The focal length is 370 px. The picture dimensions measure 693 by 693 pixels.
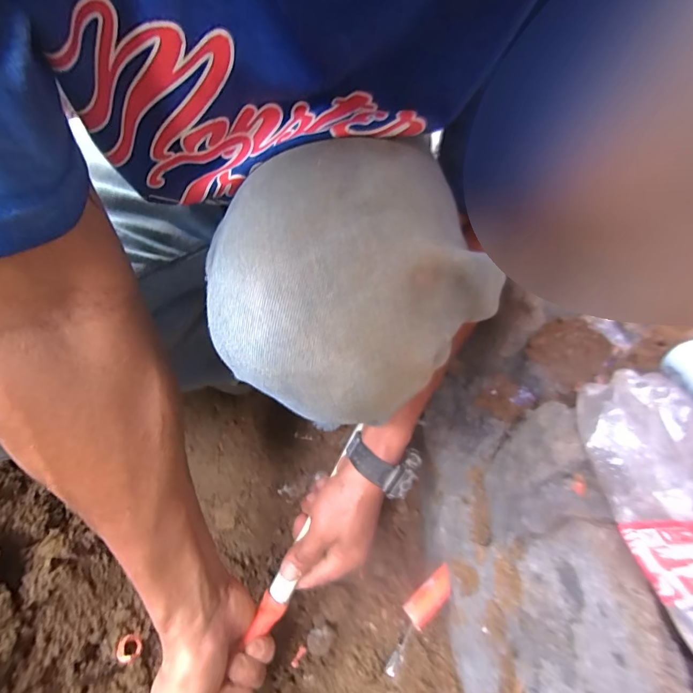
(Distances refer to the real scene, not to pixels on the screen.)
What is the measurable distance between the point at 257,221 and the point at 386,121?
10.8cm

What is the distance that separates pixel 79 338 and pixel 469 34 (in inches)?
10.20

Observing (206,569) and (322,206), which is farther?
(206,569)

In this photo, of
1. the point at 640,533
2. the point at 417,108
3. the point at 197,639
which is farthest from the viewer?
the point at 197,639

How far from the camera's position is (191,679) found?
0.897 feet

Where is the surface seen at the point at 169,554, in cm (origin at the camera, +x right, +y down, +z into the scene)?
(-13.0, 15.2, 26.8)

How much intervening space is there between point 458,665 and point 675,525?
0.237 m

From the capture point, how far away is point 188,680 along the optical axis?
273 millimetres

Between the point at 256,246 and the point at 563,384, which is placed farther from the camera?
the point at 563,384

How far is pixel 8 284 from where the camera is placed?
0.545 ft

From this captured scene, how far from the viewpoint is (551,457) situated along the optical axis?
0.823 ft

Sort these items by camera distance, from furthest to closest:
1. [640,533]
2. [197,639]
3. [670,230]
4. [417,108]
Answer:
[670,230]
[197,639]
[417,108]
[640,533]

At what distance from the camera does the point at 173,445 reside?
246 millimetres

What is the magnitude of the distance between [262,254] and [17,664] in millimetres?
420

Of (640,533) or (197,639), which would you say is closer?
(640,533)

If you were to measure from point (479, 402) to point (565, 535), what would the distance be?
14.2 centimetres

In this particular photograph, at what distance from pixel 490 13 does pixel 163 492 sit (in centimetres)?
33.2

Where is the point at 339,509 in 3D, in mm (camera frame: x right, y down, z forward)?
(-6, 151, 339)

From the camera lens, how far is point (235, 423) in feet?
1.782

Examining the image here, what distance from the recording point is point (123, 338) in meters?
0.214

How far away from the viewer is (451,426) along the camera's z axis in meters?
0.388

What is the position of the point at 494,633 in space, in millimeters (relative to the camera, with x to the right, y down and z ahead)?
(116, 227, 289)

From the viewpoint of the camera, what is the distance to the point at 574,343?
31.8 centimetres
